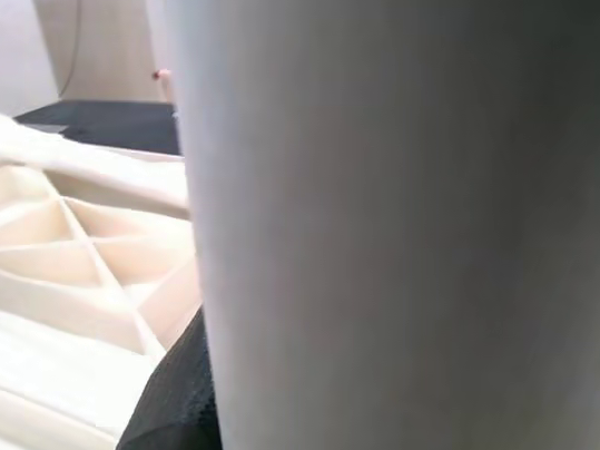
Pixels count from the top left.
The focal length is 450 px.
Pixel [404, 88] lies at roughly 4 centimetres from the camera.
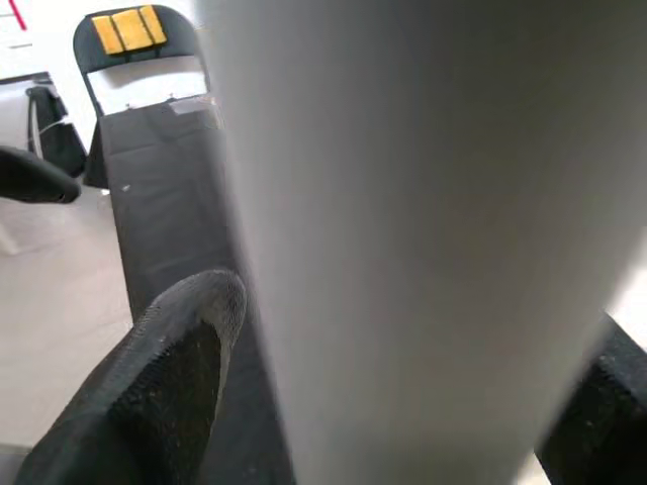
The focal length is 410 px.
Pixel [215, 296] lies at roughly 8 centimetres from the camera.
